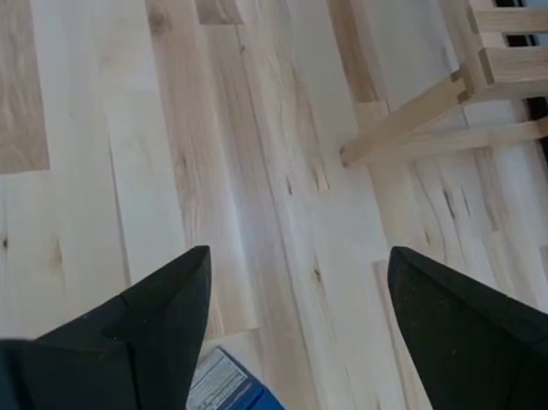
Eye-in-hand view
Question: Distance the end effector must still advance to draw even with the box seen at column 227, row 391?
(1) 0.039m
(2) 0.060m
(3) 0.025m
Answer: 2

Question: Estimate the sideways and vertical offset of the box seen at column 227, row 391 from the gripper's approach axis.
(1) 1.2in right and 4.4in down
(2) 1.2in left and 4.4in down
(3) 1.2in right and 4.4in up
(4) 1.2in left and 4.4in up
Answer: 2

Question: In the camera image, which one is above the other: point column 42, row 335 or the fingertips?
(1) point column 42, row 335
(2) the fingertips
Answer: 2

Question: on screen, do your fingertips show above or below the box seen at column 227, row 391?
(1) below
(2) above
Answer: 2

